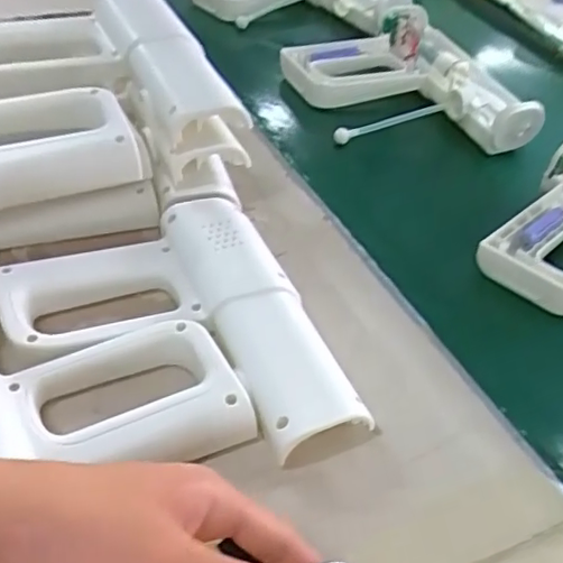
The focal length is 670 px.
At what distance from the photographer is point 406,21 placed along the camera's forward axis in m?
0.72

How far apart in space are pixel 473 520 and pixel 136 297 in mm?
256

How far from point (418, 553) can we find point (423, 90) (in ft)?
1.58

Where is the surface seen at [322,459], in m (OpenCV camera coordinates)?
(0.023, 0.101, 0.378)

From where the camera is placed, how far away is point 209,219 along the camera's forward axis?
1.534 feet

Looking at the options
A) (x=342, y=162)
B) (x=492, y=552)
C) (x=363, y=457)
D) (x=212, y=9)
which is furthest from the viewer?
(x=212, y=9)

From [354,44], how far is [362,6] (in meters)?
0.10

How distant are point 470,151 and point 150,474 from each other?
48.7 centimetres

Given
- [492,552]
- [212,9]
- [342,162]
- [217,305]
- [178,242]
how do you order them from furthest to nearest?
[212,9]
[342,162]
[178,242]
[217,305]
[492,552]

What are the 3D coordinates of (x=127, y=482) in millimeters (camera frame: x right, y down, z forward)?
(-60, 79, 260)

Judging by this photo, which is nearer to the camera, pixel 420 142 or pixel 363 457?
pixel 363 457

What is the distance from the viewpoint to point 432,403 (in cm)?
40.0

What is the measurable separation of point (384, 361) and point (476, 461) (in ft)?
0.27

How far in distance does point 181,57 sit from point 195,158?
0.09 meters

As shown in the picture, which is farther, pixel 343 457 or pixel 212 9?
pixel 212 9

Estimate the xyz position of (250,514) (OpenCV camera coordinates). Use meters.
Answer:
(-0.013, 0.102, 0.289)

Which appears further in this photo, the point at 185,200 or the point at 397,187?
the point at 397,187

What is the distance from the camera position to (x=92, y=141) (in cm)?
44.5

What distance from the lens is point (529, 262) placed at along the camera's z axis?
0.49 m

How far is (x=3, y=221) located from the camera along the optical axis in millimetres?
478

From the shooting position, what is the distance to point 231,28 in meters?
0.77

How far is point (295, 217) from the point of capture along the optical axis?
1.659ft

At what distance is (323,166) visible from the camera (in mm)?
631
